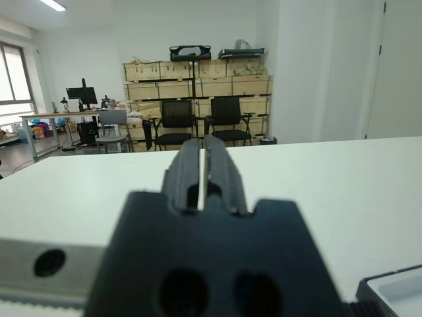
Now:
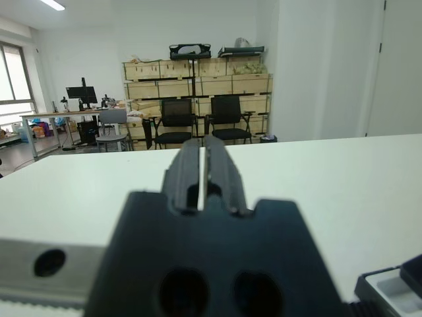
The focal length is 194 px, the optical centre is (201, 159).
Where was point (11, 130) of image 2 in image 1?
[11, 130]
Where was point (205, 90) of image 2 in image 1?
[205, 92]
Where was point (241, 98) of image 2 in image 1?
[240, 99]
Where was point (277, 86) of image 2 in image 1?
[277, 87]
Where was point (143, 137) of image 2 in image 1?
[143, 137]
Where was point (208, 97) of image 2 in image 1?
[208, 98]
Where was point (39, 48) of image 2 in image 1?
[39, 49]
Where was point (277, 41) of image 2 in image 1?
[277, 43]
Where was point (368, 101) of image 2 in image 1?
[368, 103]
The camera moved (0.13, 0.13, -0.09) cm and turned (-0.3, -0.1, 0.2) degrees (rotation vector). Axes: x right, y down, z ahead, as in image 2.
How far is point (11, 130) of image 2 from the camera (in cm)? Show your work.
Match in image 1: (11, 130)
Lens distortion: too large to triangulate
Depth by eye ≈ 344.9 cm
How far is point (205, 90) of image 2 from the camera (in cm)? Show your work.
Match in image 1: (205, 92)
Lens distortion: small
Corrected for the turn = (205, 92) rotated by (0.3, 0.1, -0.2) degrees = (205, 91)
Disparity in y = 91 - 90 = 1 px, too small to triangulate
Depth by eye ≈ 289.9 cm
